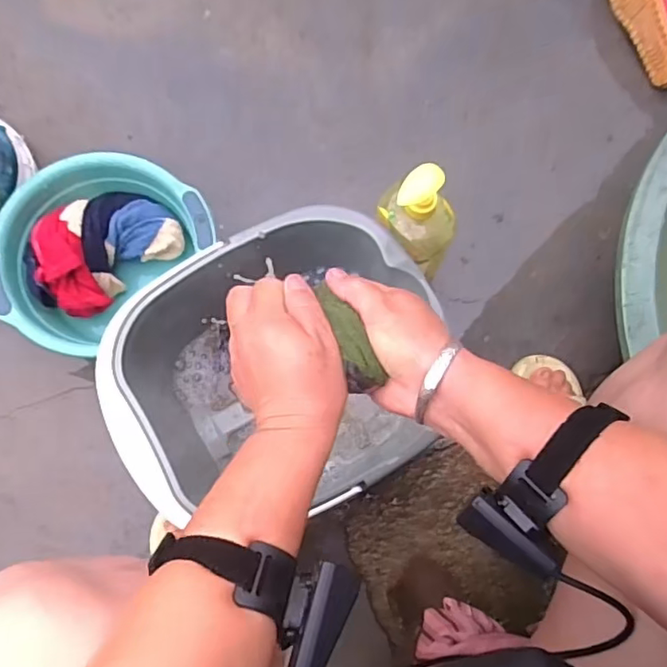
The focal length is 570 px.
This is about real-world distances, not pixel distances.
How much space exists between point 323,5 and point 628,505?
2.883 feet

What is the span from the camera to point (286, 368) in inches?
14.59

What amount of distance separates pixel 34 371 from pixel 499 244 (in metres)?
0.74

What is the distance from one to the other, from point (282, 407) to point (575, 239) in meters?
0.61

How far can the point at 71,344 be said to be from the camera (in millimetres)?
751

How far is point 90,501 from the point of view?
0.78 metres

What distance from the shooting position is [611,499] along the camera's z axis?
11.97 inches

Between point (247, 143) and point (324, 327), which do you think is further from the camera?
point (247, 143)

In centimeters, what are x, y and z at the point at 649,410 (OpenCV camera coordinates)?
(21.1, 5.1, 36.5)

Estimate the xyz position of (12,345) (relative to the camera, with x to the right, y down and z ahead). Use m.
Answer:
(-0.485, 0.019, 0.897)

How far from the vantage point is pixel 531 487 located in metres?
0.34

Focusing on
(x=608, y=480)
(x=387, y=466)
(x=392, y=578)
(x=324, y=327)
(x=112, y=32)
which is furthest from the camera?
(x=112, y=32)

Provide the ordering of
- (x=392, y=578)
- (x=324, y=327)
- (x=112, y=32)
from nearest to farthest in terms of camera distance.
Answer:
(x=324, y=327), (x=392, y=578), (x=112, y=32)

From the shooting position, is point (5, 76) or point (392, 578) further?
point (5, 76)

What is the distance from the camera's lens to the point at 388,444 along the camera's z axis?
75.9 cm

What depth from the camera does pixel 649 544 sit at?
0.950 feet

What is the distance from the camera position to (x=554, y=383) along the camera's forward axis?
0.76m

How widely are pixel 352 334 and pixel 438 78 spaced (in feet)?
2.09

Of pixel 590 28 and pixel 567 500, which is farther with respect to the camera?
pixel 590 28

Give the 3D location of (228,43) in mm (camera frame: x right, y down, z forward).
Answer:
(-159, -443, 909)

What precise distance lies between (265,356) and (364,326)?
0.07 meters

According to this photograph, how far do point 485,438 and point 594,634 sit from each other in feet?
0.71

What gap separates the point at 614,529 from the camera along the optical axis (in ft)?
0.99
